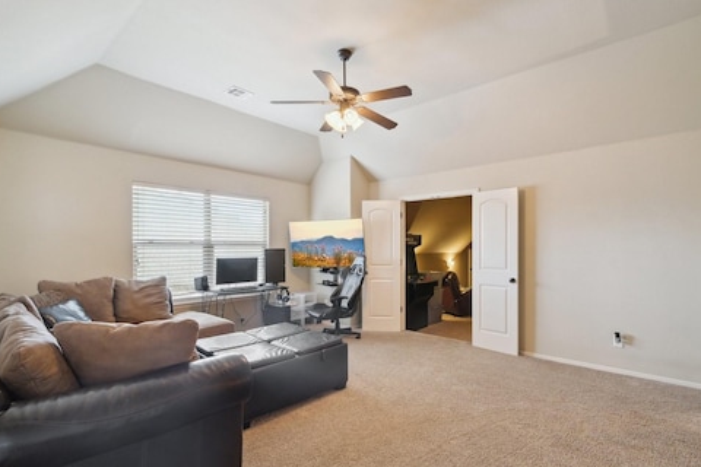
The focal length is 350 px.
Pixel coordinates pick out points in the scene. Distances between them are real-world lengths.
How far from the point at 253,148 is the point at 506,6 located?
3.78 metres

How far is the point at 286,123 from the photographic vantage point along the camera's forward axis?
205 inches

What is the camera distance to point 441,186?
5.01m

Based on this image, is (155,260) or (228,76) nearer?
(228,76)

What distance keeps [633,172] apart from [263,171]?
194 inches

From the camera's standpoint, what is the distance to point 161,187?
16.1ft

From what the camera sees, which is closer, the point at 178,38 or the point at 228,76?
the point at 178,38

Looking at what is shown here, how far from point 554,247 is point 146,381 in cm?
406

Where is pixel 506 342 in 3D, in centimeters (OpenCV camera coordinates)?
(196, 137, 409)

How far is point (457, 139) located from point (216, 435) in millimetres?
4025

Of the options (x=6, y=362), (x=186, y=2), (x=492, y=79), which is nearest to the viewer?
(x=6, y=362)

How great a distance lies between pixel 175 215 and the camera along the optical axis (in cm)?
506

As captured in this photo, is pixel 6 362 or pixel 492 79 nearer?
pixel 6 362

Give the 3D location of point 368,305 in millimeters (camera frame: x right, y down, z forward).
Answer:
(328, 1154, 5426)

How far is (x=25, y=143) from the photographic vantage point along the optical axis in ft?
13.2

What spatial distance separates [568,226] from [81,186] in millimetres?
5557

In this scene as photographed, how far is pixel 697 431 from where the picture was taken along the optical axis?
2.17m

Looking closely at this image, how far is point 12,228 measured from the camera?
3905 mm

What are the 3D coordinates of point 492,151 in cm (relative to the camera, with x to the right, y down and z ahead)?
(183, -103, 431)

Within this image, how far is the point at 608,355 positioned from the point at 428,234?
13.7ft

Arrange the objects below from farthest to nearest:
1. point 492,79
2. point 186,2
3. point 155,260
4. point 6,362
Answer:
point 155,260 → point 492,79 → point 186,2 → point 6,362

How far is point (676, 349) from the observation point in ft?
9.85

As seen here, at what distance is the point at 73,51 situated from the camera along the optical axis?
3200mm
